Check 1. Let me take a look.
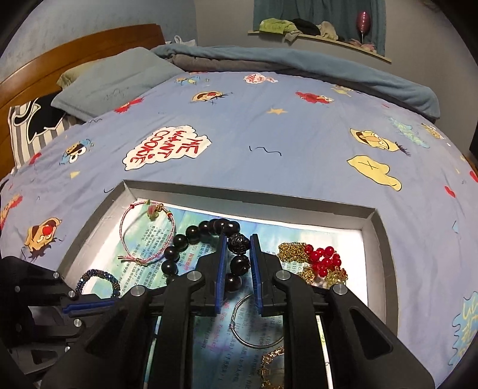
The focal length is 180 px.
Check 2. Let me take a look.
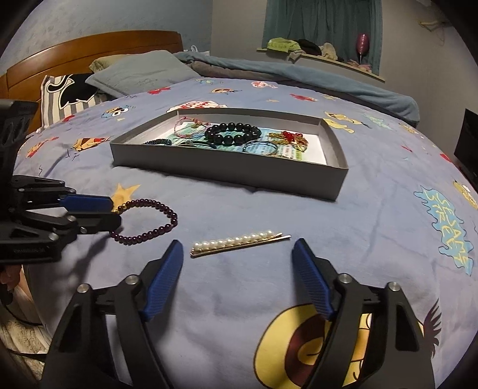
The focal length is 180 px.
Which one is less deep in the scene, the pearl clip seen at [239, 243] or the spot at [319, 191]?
the pearl clip seen at [239, 243]

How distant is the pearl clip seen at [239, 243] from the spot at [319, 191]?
91 millimetres

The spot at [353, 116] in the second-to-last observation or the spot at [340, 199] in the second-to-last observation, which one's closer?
the spot at [340, 199] in the second-to-last observation

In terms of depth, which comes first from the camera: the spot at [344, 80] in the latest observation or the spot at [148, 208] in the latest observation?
the spot at [148, 208] in the latest observation

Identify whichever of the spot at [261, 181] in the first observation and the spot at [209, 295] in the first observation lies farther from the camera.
the spot at [261, 181] in the first observation

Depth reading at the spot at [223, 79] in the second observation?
947 millimetres

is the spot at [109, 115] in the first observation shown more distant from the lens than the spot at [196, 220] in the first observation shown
yes

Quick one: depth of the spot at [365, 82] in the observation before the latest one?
620 millimetres

